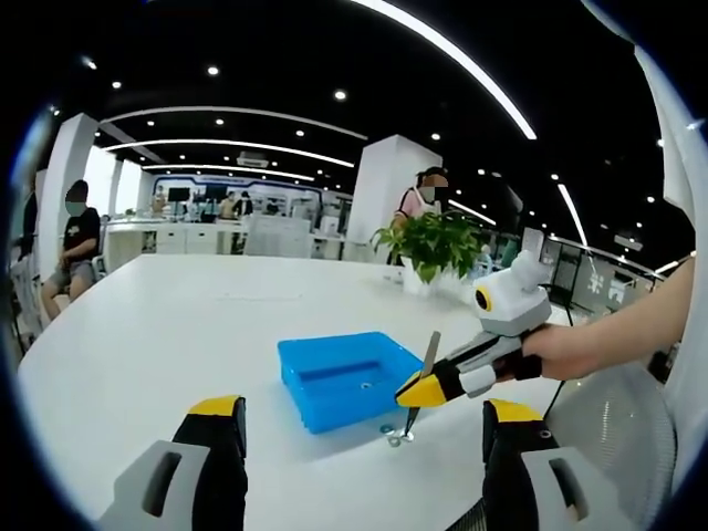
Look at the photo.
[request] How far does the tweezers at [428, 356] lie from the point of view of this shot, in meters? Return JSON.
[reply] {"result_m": 0.220}
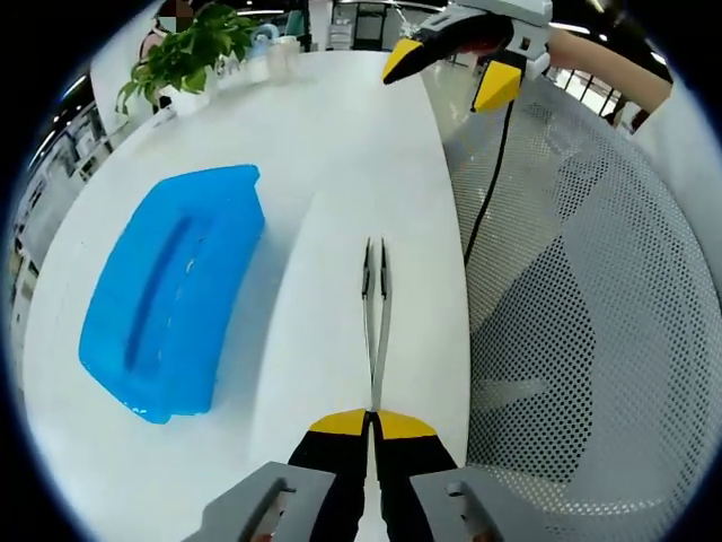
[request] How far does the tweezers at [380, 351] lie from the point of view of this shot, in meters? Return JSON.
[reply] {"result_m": 0.142}
